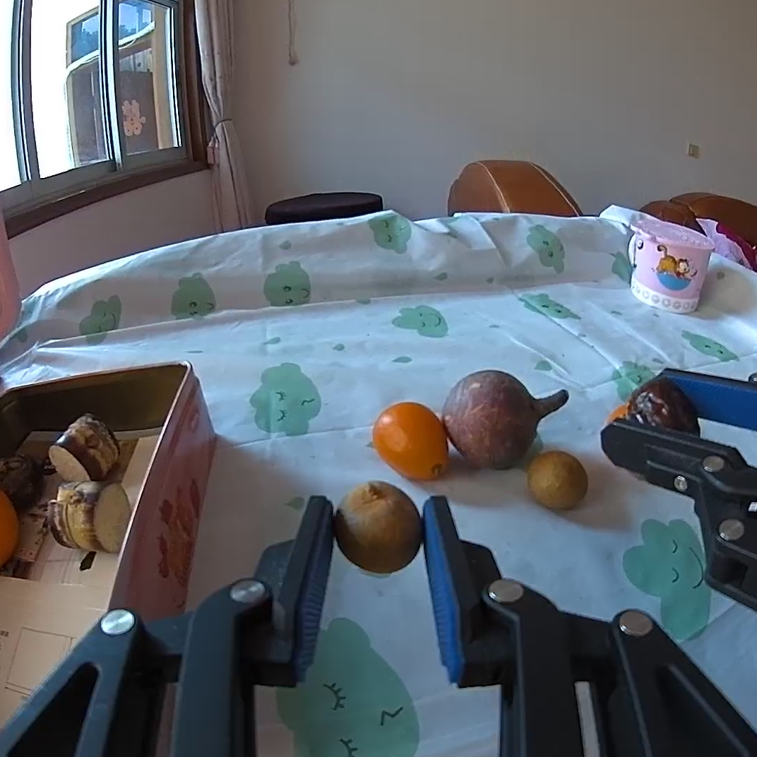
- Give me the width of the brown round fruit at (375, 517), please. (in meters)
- Roughly 0.025m.
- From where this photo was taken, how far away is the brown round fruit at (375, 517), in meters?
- Roughly 0.111m.
